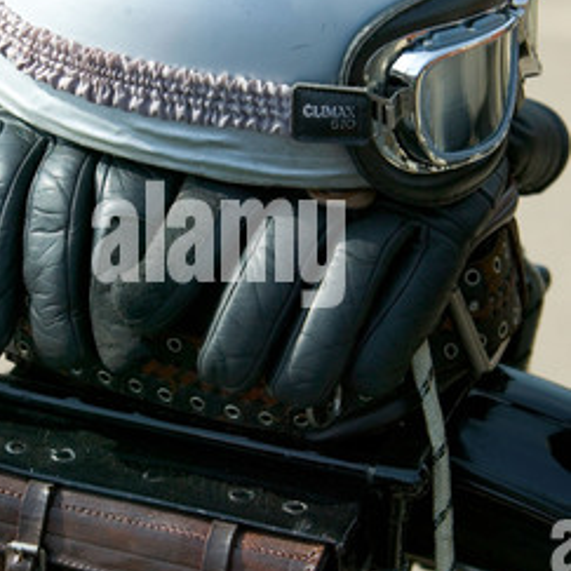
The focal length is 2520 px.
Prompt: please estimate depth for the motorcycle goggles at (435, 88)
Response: about 118.8 centimeters

